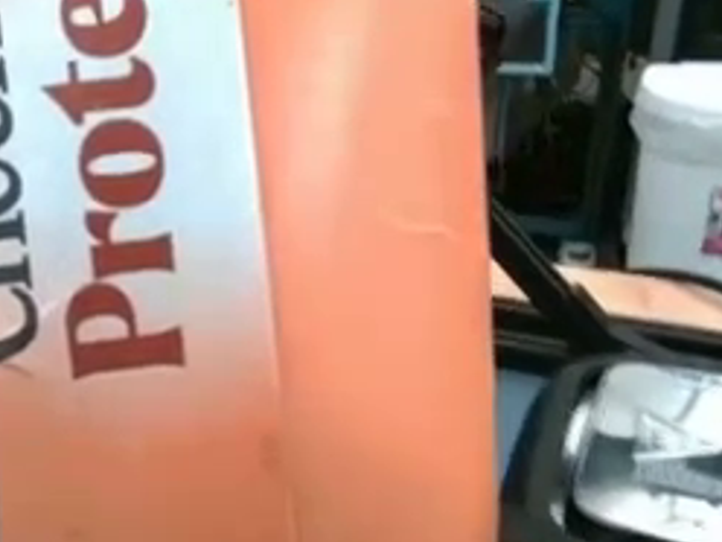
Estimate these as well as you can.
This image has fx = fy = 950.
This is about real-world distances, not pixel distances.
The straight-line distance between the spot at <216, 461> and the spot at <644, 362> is 11 inches.
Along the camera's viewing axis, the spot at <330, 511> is 3 inches out.
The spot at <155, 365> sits 3 inches from the camera.
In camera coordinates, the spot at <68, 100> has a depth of 3 inches.
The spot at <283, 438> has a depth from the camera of 3 inches.
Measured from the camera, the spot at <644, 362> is 13 inches away.
